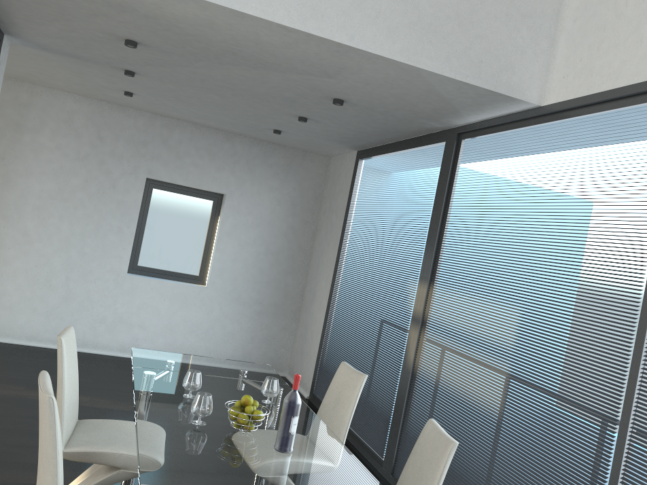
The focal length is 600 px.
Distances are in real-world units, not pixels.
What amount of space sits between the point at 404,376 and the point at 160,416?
2324 mm

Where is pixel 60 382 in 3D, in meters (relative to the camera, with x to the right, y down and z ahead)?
(-1.23, 0.65, 2.83)

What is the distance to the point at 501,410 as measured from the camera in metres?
3.48

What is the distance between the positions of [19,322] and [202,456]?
191 inches

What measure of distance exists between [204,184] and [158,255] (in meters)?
0.99

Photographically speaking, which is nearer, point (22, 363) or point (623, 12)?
point (623, 12)

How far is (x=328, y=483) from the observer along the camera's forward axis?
2.31 metres

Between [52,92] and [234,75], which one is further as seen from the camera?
[52,92]

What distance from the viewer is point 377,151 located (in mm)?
5914

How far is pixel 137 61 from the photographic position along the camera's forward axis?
14.6ft

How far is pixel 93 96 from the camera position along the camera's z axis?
6267 millimetres

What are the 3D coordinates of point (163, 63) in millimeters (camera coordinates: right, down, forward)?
(-1161, -1299, 4355)

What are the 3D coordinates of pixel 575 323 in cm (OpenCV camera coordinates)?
(127, 41, 304)

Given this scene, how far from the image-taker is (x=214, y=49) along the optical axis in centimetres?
376

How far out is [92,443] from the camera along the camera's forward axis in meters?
2.90

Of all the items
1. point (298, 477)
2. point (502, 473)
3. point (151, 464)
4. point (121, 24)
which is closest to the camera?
point (151, 464)

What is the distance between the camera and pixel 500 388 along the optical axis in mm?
3531

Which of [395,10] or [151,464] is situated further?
[395,10]

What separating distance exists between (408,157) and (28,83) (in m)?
4.03

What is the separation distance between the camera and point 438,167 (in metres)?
4.71

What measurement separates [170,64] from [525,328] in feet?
9.85

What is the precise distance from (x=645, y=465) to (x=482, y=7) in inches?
98.3

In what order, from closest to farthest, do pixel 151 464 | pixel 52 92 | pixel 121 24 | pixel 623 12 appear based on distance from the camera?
1. pixel 151 464
2. pixel 623 12
3. pixel 121 24
4. pixel 52 92
